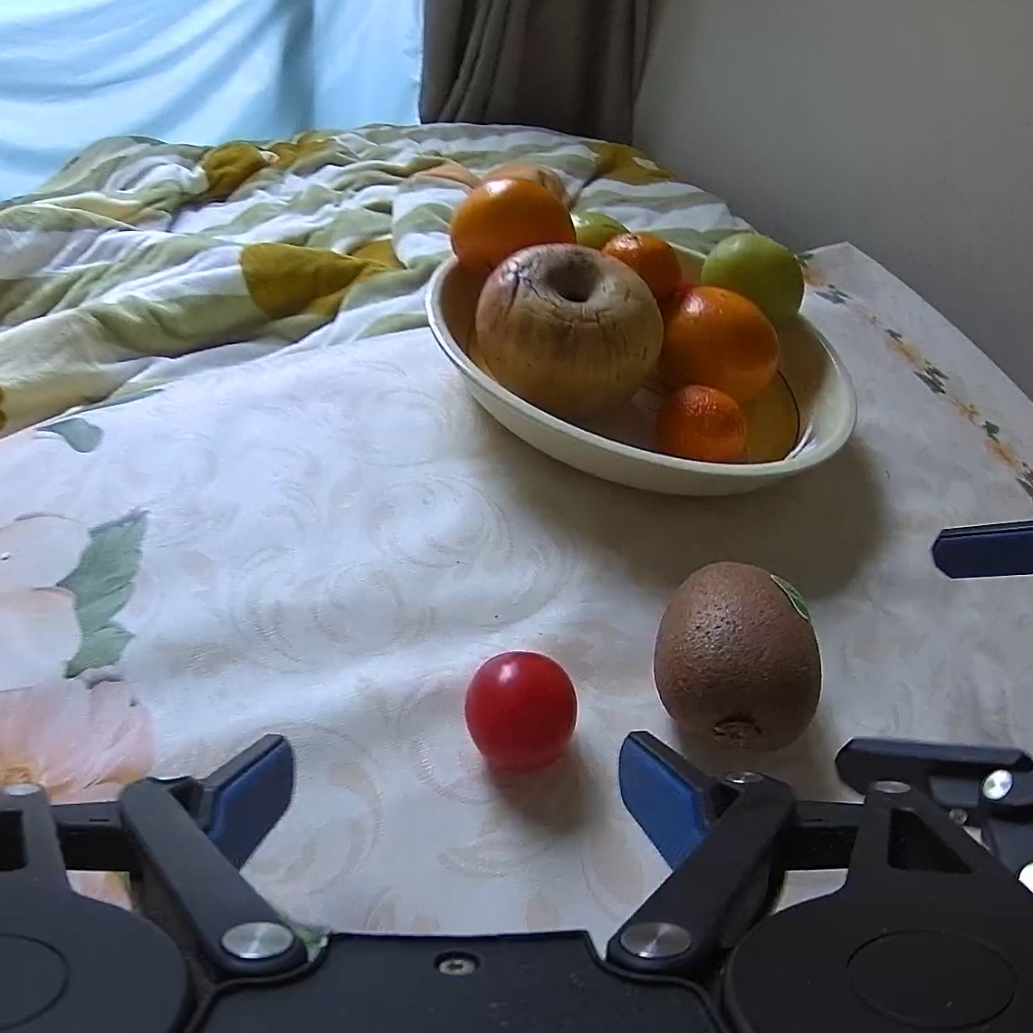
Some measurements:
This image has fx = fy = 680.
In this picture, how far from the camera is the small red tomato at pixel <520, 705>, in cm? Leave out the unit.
17.1
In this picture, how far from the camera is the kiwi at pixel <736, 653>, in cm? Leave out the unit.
16.8
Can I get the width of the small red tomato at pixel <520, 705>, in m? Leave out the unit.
0.030
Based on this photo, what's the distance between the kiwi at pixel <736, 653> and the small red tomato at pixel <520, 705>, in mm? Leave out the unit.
59
